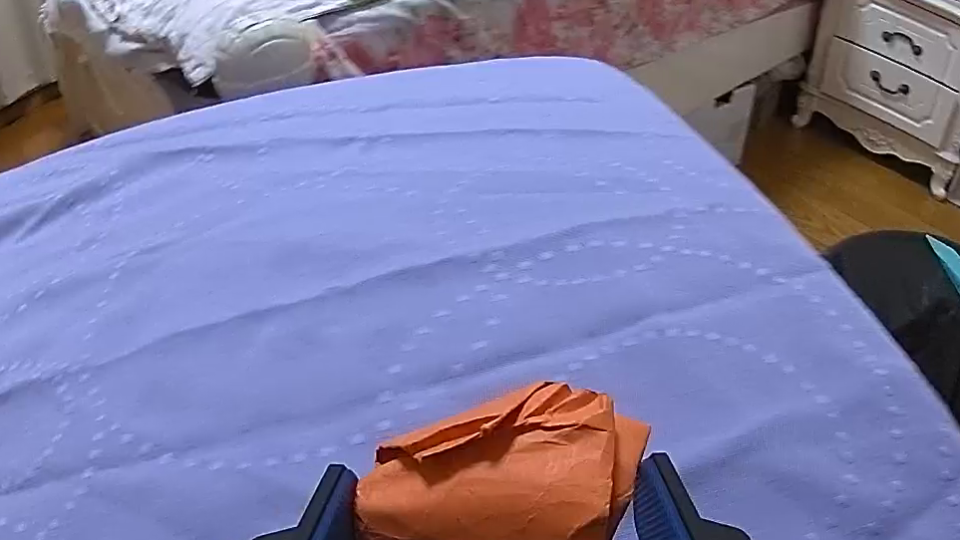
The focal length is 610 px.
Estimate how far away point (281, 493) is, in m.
0.161
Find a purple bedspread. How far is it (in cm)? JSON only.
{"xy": [52, 395], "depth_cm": 18.3}
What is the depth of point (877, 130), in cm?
149.9
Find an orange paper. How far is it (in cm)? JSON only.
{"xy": [528, 475], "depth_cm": 11.1}
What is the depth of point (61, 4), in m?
1.077
